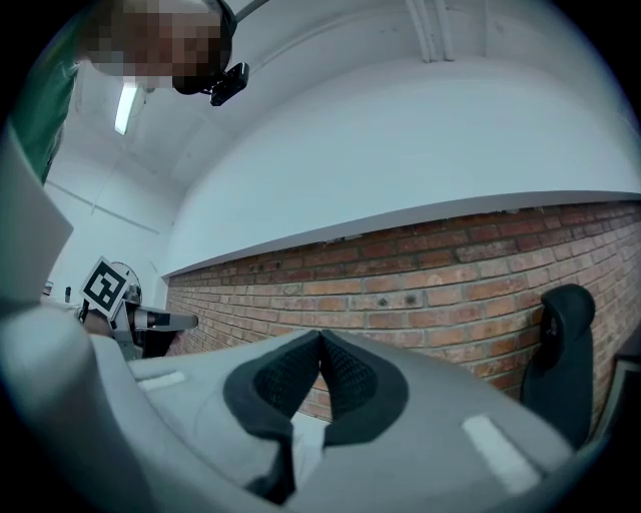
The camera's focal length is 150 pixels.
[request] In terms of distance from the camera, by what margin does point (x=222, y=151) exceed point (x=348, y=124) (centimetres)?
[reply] 111.0 cm
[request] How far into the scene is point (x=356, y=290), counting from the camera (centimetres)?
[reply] 50.2 cm
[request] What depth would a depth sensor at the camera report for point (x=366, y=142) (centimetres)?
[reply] 49.9 cm
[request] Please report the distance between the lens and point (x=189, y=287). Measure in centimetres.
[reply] 119.1 cm
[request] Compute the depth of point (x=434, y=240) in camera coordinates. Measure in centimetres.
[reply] 42.7 cm
